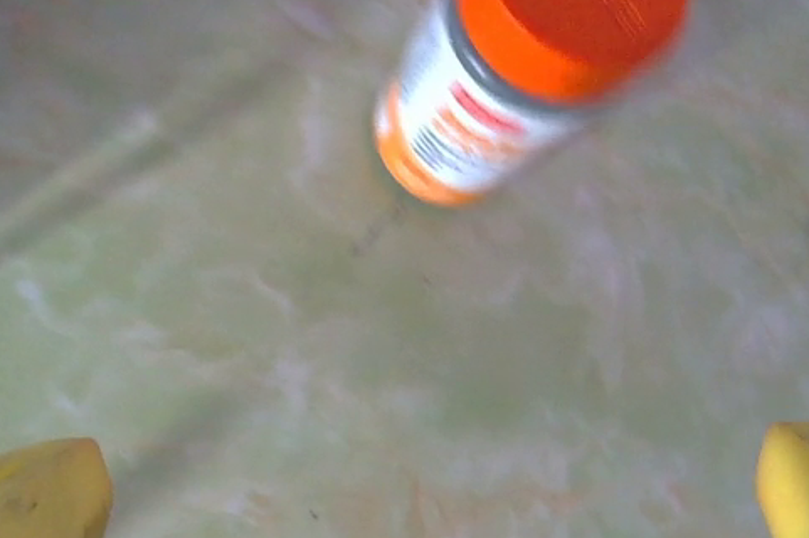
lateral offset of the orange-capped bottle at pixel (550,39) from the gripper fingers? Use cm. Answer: Right by 2.6 centimeters
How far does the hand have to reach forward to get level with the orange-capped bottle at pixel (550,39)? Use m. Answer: 0.072 meters
